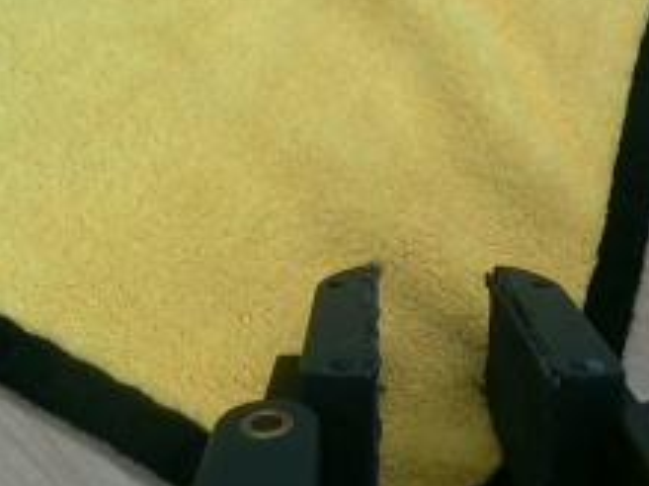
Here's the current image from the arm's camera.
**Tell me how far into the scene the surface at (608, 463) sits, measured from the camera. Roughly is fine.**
7 cm

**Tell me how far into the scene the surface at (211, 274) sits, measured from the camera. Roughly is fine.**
13 cm

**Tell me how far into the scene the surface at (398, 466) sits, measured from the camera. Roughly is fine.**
11 cm

